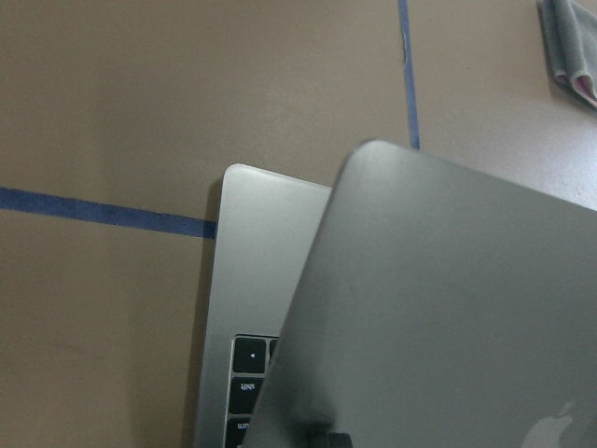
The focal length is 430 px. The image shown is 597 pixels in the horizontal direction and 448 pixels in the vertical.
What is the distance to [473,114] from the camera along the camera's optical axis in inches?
14.64

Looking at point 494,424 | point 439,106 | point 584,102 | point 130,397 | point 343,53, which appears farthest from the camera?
point 584,102

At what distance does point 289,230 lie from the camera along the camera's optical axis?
0.248 metres

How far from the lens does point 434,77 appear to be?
1.182 feet

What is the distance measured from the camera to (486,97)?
388 millimetres

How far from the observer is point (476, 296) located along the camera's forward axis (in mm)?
152

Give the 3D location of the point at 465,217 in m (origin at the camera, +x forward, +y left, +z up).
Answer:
(0.146, -0.056, 0.003)

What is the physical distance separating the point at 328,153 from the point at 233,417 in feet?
0.551

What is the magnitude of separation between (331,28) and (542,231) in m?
0.228

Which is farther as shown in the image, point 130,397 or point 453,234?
point 130,397

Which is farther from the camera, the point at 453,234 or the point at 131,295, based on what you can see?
the point at 131,295

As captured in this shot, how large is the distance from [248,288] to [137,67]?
13.6 centimetres

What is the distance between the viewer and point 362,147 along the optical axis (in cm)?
14.1

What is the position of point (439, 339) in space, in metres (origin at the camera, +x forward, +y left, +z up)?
(0.150, -0.049, -0.039)

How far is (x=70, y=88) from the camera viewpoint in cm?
21.8

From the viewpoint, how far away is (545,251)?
0.515 feet

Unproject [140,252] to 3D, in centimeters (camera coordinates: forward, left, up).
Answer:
(21.3, 7.8, -1.3)

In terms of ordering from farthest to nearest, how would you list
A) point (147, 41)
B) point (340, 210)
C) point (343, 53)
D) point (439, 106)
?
point (439, 106)
point (343, 53)
point (147, 41)
point (340, 210)

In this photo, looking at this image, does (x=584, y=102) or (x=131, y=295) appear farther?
(x=584, y=102)

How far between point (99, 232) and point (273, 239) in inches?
3.47

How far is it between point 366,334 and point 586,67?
1.466 feet

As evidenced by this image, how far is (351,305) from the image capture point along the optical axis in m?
0.139

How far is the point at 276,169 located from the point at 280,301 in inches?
3.17
